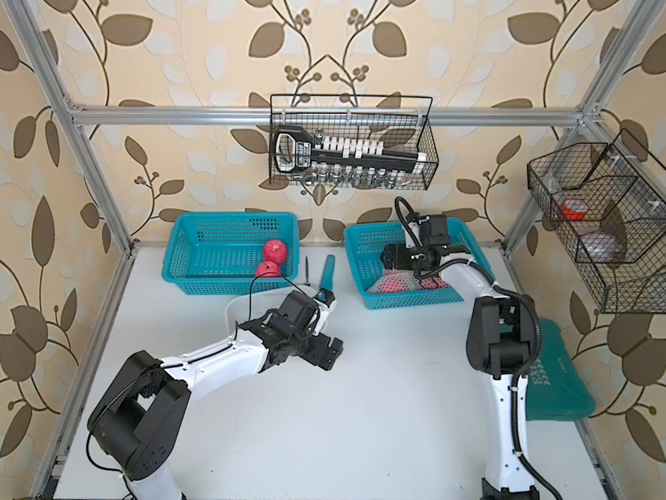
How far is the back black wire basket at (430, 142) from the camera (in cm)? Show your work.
True size ≈ 20.4 cm
Edge pixels: (427, 189), (432, 95)
Size in pixels = √((432 − 427)² + (189 − 95)²) = 94 px
Focal length ≈ 400 px
Depth = focal length × true size ÷ size in pixels = 400 × 20.4 ÷ 94 = 86.8 cm
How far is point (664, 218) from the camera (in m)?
0.71
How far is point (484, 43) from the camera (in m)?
0.83
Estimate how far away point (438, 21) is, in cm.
80.1
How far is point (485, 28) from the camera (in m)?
0.81
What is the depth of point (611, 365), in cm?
88.1
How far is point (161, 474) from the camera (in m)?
0.56
